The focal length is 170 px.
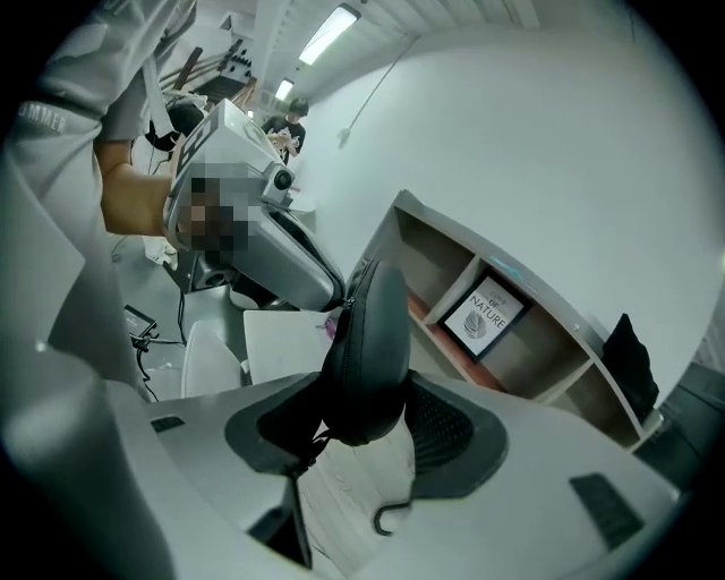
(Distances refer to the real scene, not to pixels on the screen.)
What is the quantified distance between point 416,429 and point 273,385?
91 mm

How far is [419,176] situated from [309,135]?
207.6 cm

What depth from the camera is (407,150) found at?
0.64 m

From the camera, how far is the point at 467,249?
35.2cm

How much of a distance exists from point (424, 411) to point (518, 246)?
1.623 feet

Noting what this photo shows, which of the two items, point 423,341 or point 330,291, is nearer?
point 330,291

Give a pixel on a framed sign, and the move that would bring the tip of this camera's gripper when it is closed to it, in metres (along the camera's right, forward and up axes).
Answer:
[486,317], offset (0.324, 0.278, -0.019)

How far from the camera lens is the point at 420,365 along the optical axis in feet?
1.75

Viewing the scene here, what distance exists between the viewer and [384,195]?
2.347 feet

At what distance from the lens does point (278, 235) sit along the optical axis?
0.08 metres

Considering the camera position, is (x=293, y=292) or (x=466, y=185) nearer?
(x=293, y=292)

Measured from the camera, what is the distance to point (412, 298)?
20.53 inches

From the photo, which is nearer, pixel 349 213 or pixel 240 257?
pixel 240 257

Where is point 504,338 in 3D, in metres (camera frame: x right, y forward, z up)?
(0.353, 0.350, -0.121)

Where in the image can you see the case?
(368, 351)

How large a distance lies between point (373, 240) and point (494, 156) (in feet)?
1.63

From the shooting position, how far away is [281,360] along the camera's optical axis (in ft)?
1.61

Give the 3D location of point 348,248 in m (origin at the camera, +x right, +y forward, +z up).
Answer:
(-0.079, 0.869, 0.213)

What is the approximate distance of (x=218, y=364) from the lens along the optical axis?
0.29 meters
